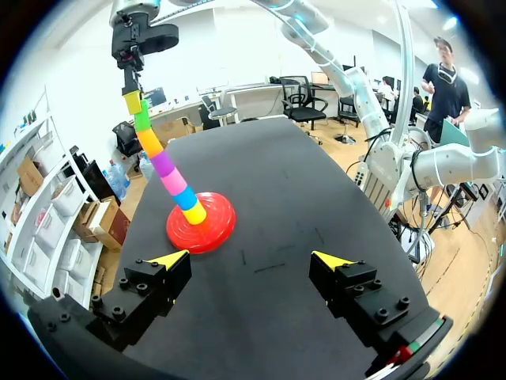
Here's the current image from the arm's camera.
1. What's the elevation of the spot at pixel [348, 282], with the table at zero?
21.7 cm
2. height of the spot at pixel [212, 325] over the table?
0.0 cm
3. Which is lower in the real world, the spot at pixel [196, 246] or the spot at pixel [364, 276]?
the spot at pixel [196, 246]
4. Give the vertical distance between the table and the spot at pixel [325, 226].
0.0 cm
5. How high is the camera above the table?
29.2 cm
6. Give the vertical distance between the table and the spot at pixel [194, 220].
3.5 cm
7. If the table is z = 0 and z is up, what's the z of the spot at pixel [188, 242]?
1.9 cm
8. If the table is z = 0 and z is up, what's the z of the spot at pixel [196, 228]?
2.3 cm
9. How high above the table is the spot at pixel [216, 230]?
2.1 cm
